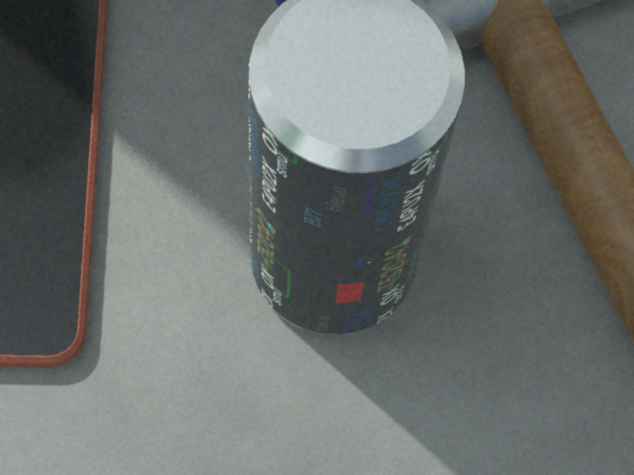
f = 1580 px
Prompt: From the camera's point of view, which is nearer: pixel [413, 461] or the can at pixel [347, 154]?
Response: the can at pixel [347, 154]

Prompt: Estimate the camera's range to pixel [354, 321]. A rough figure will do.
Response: 48 centimeters

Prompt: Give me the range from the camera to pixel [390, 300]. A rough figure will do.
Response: 48 centimeters

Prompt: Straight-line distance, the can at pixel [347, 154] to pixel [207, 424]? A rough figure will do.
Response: 14 centimeters

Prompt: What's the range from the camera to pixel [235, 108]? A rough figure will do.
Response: 53 centimeters

